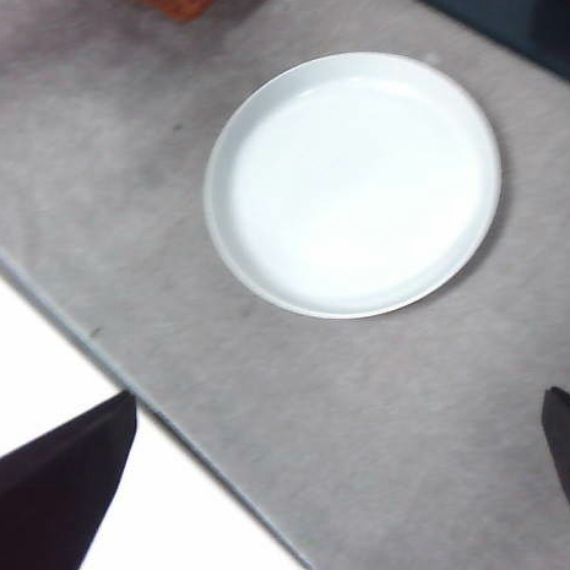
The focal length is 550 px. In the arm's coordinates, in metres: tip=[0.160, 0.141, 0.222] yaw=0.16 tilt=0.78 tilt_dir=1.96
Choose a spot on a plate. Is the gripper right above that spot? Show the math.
Plate: pixel (352, 178)
Where the gripper would land: (417, 460)
Gap right in the picture ≈ -0.032 m
Gap up in the picture ≈ 0.176 m
Picture right, in the arm's axes = (cos(yaw), sin(yaw)) = (cos(0.16), sin(0.16)) = (0.987, 0.159)
Picture up, in the arm's axes = (-sin(yaw), cos(yaw)) = (-0.159, 0.987)
Move = gap right · picture right + gap up · picture up = -0.032 · (0.987, 0.159) + 0.176 · (-0.159, 0.987) = (-0.060, 0.169) m
Target = tip + move = (0.160, 0.141) + (-0.060, 0.169) = (0.100, 0.310) m
Distance to move = √((-0.060)² + 0.169²) = 0.179 m
Lined up (within 0.02 m)? 0.179 ≥ 0.02, so no
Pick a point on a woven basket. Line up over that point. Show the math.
Woven basket: pixel (180, 0)
Where the gripper would land: (417, 460)
Gap right in the picture ≈ -0.154 m
Gap up in the picture ≈ 0.320 m
Picture right, in the arm's axes = (cos(yaw), sin(yaw)) = (cos(0.16), sin(0.16)) = (0.987, 0.159)
Picture up, in the arm's axes = (-sin(yaw), cos(yaw)) = (-0.159, 0.987)
Move = gap right · picture right + gap up · picture up = -0.154 · (0.987, 0.159) + 0.320 · (-0.159, 0.987) = (-0.203, 0.291) m
Target = tip + move = (0.160, 0.141) + (-0.203, 0.291) = (-0.043, 0.432) m
Distance to move = √((-0.203)² + 0.291²) = 0.355 m
Lined up already (within 0.02 m)? 0.355 ≥ 0.02, so no
